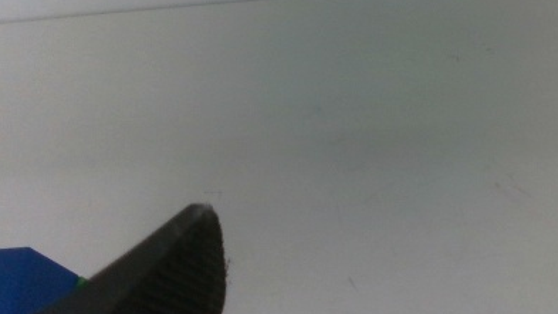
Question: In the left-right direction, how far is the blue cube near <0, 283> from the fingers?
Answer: 0.212 m to the left.

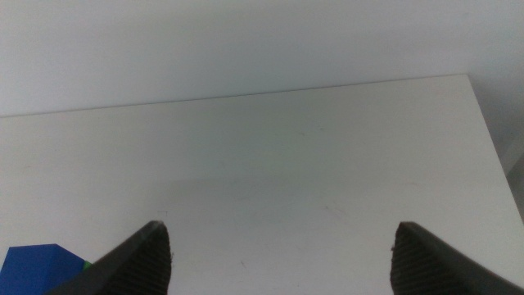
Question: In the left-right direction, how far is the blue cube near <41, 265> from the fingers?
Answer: 0.211 m to the left.

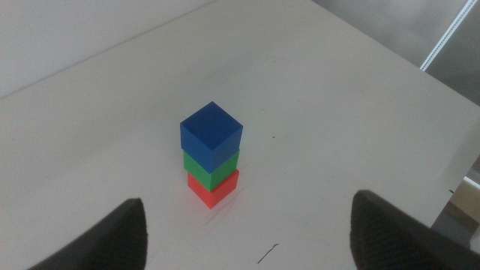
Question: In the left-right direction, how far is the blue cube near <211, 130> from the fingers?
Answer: 0.036 m to the left.

